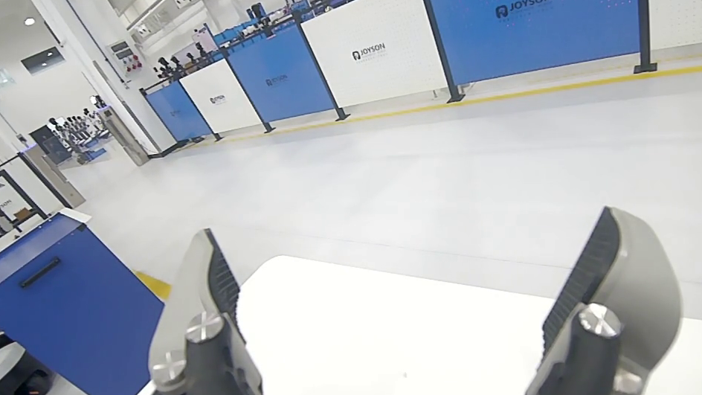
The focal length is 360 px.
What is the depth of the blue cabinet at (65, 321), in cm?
116.9
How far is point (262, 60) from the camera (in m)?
4.447
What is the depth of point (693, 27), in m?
2.189
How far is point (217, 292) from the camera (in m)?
0.095
